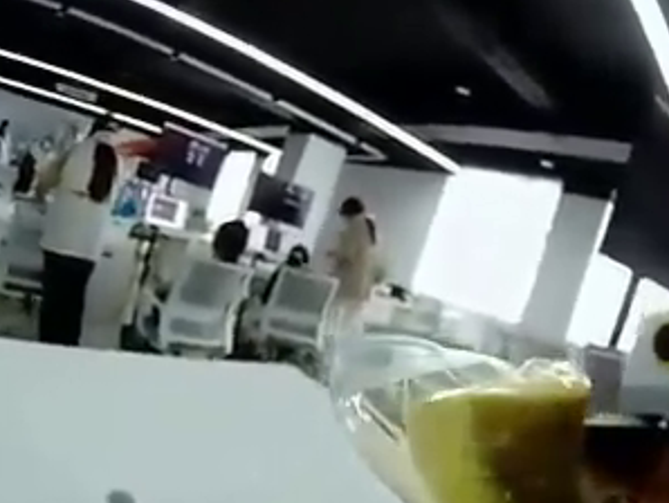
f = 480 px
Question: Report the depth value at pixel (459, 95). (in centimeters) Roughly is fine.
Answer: approx. 415 centimeters

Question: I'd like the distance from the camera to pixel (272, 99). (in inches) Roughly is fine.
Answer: approx. 222 inches

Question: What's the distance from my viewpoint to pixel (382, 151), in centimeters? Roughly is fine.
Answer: approx. 615 centimeters

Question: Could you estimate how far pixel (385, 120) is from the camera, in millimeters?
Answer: approx. 4792 millimeters

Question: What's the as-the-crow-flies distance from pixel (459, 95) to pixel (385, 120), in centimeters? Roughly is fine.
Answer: approx. 89 centimeters

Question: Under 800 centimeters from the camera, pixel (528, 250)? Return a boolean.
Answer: true

